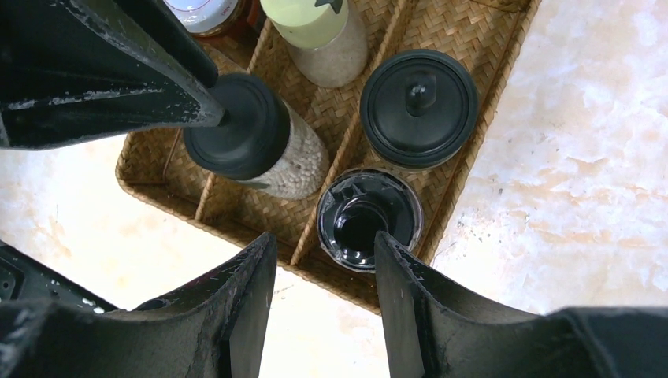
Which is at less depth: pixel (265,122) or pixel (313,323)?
Pixel (265,122).
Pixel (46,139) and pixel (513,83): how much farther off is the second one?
0.15 meters.
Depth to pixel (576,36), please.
0.26 meters.
